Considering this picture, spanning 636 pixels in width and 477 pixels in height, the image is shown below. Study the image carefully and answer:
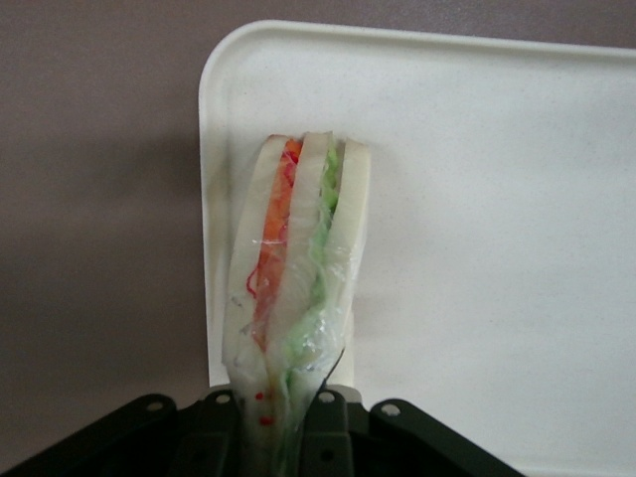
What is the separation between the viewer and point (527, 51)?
6.79 inches

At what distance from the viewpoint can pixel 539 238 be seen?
205mm

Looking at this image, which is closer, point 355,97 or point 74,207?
point 355,97

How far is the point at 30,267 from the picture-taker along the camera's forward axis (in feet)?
0.71

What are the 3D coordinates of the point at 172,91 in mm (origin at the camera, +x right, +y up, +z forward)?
(-70, 72, 182)

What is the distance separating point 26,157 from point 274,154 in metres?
0.13

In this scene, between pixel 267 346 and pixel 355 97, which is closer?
pixel 267 346

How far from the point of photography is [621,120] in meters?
0.18

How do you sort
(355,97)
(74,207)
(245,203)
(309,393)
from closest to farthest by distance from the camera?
(309,393), (245,203), (355,97), (74,207)

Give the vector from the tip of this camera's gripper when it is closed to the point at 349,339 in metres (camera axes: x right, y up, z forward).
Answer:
(0.028, -0.002, 0.055)

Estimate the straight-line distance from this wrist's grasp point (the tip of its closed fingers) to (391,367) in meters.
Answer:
0.09

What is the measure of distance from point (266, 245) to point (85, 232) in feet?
0.44

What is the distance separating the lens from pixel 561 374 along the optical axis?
23.5 centimetres

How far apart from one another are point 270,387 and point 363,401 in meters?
0.15

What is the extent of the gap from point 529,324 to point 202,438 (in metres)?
0.20

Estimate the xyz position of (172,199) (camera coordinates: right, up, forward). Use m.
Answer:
(-0.077, 0.023, 0.201)

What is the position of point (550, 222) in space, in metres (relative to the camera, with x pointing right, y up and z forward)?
(0.121, 0.011, 0.201)

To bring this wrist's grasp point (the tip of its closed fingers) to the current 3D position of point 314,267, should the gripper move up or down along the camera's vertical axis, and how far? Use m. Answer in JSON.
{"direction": "up", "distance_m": 0.045}

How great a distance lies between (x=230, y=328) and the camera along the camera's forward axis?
0.12m

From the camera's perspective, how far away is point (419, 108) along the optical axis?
0.18 m

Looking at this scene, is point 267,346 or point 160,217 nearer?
point 267,346

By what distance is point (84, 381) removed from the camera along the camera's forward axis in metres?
0.24

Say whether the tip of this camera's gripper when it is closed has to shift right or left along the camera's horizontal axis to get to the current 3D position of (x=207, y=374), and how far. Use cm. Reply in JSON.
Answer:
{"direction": "left", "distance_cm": 5.9}

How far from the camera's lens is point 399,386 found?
240 mm

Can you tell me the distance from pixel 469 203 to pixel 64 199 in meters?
0.21

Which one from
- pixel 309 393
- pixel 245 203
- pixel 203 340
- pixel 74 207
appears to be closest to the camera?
pixel 309 393

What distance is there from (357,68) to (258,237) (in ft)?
0.32
